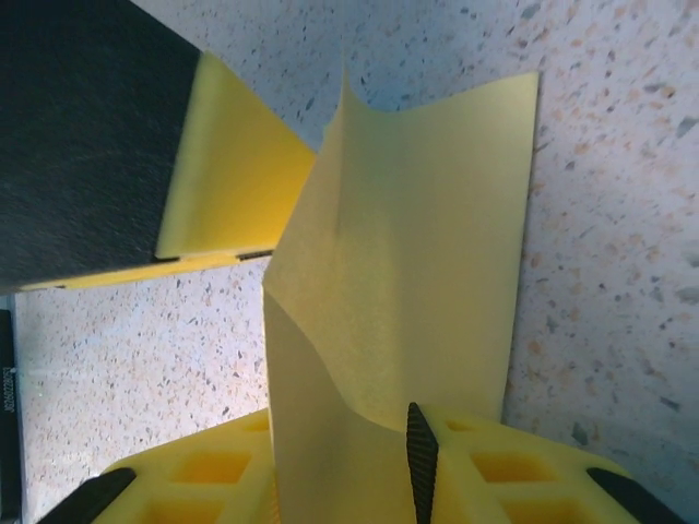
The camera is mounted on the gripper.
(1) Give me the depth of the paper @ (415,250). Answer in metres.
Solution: 0.122 m
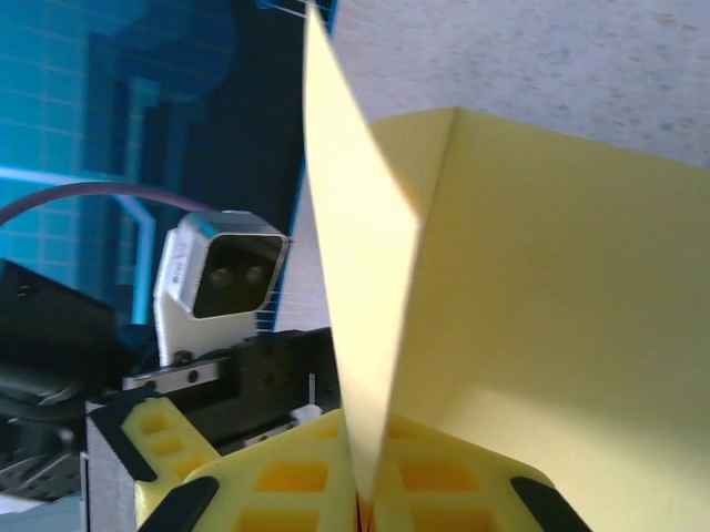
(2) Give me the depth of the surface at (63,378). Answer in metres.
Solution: 0.208 m
